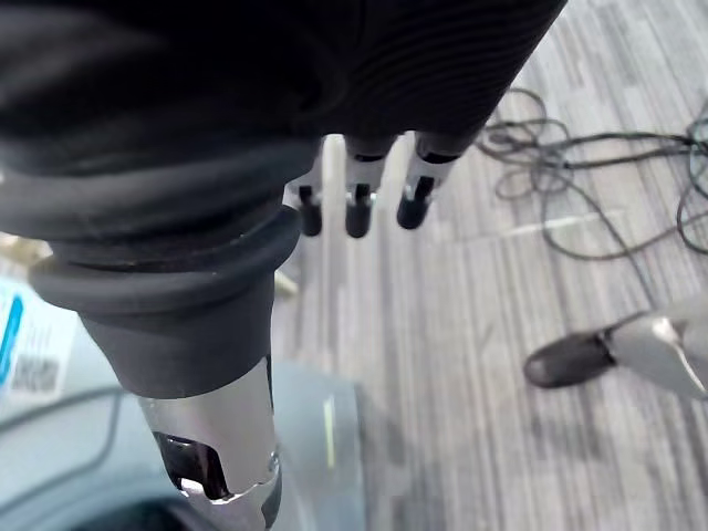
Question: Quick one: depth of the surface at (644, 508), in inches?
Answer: It's roughly 18.2 in from the lens.

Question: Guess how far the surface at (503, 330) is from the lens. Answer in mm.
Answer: I'd estimate 618 mm.

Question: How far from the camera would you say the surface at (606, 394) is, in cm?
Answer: Estimated at 52.6 cm.

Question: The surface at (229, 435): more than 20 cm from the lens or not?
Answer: No

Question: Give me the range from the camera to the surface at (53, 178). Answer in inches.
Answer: Maybe 1.8 in.

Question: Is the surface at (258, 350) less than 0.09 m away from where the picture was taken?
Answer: No

